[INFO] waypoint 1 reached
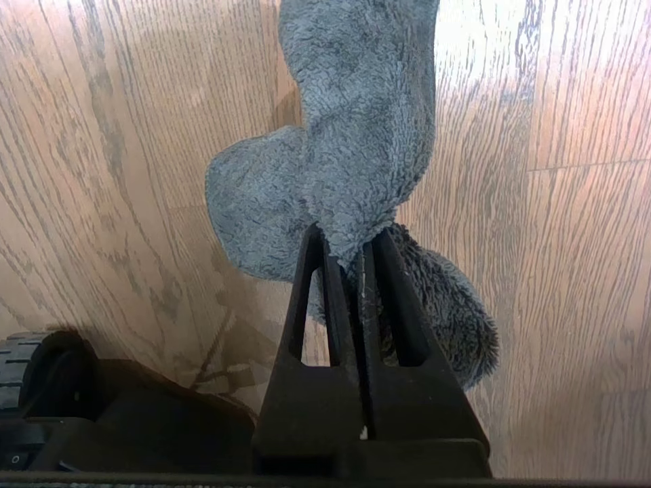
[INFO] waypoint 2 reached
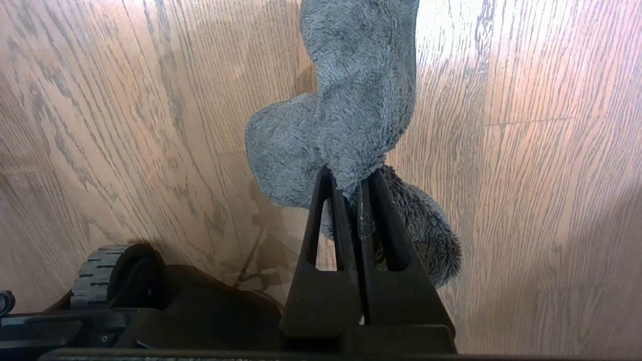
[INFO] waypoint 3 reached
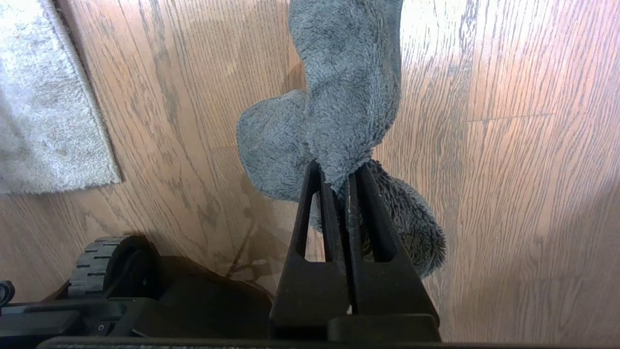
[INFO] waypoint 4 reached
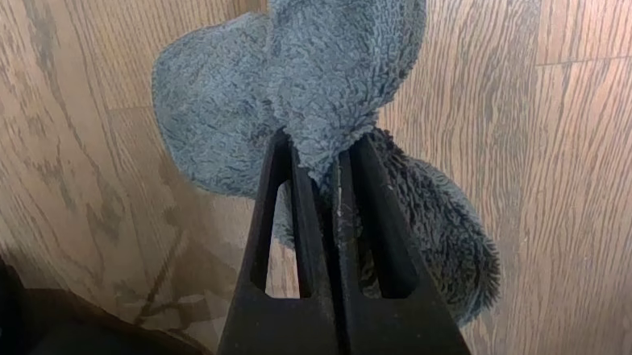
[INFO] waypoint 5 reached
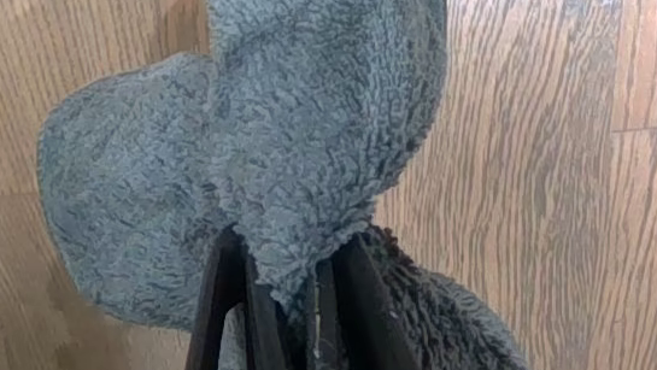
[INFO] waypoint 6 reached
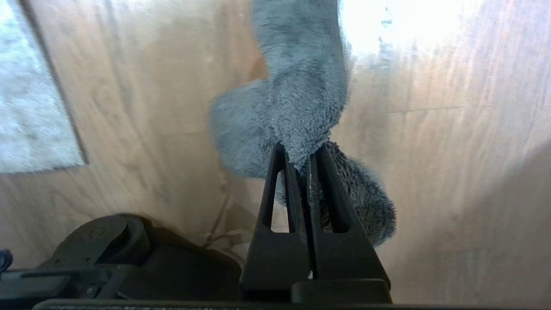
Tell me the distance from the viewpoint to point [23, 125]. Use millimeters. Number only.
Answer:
452
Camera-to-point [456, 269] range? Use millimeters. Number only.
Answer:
594
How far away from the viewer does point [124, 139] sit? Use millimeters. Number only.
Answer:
479
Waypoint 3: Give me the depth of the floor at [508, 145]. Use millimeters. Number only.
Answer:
471
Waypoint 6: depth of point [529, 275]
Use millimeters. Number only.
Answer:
598
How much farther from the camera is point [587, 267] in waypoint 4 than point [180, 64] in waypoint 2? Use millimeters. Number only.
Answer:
146
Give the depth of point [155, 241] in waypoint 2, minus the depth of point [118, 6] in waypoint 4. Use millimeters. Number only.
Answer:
117
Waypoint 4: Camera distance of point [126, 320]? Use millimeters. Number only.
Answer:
560
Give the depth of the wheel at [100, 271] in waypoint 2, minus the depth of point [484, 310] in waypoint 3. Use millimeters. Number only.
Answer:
-165
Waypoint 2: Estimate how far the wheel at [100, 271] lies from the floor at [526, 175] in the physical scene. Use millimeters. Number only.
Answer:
630
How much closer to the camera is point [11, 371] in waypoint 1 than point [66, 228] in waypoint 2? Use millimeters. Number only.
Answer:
101
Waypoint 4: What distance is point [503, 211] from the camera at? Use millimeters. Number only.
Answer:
533
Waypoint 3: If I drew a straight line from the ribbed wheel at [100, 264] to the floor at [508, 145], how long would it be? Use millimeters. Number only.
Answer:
625
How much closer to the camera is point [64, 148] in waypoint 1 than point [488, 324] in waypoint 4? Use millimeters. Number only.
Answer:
163
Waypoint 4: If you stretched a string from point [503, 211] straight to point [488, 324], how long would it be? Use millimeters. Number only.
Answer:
147
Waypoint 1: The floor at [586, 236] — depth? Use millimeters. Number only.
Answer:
497
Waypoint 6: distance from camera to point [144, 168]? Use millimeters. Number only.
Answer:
501
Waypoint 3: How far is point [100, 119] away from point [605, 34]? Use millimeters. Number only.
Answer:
709
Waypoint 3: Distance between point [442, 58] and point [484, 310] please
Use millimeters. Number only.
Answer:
490
